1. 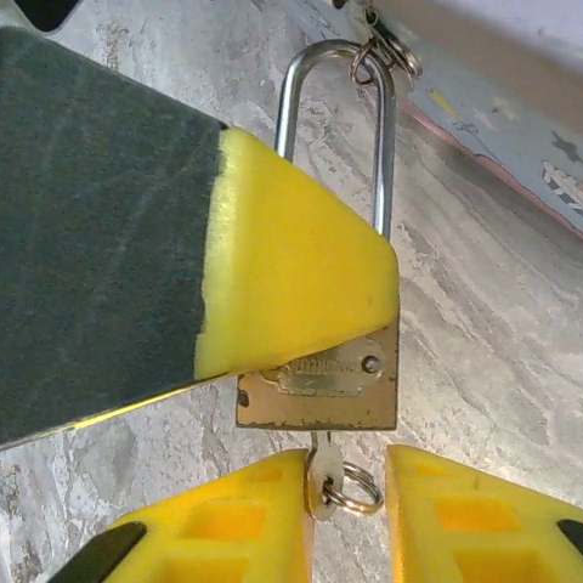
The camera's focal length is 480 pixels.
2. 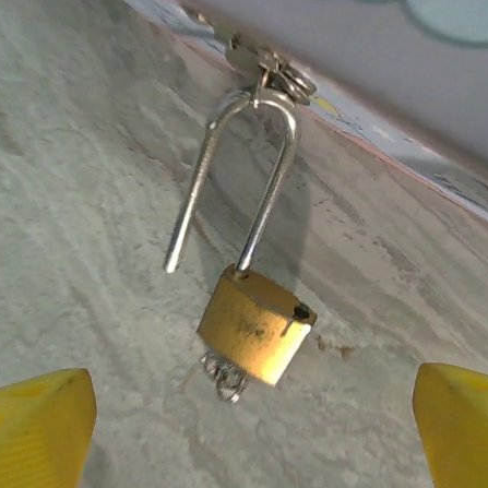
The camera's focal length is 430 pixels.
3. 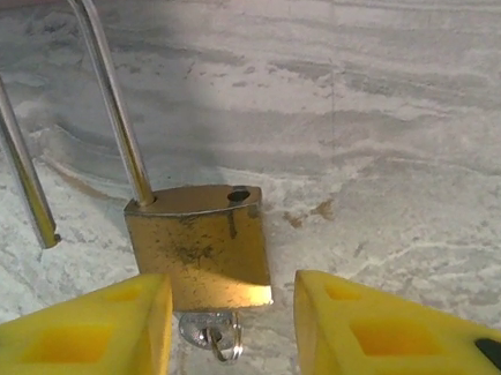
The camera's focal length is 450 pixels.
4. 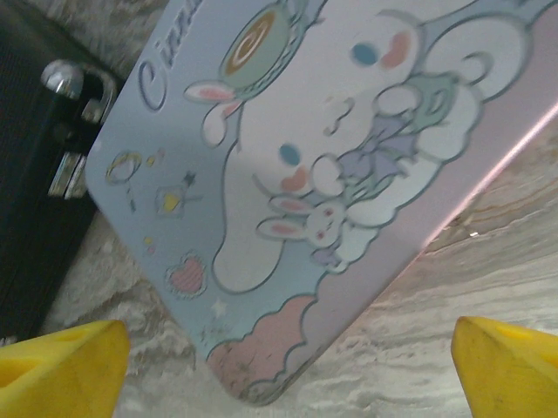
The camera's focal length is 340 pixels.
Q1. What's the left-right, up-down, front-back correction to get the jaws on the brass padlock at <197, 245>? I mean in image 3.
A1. Left 7 millimetres, then up 9 millimetres, then forward 6 millimetres

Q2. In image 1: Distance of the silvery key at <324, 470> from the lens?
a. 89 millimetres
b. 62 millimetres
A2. a

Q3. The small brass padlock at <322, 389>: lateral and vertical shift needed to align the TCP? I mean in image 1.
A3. Left 6 millimetres, then up 20 millimetres

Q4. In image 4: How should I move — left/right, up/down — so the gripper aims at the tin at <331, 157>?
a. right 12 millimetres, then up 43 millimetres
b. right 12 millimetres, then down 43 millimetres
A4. a

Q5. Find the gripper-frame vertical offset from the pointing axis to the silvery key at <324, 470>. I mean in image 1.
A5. Up 3 millimetres

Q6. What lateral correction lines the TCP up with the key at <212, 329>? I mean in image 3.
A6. Left 4 millimetres

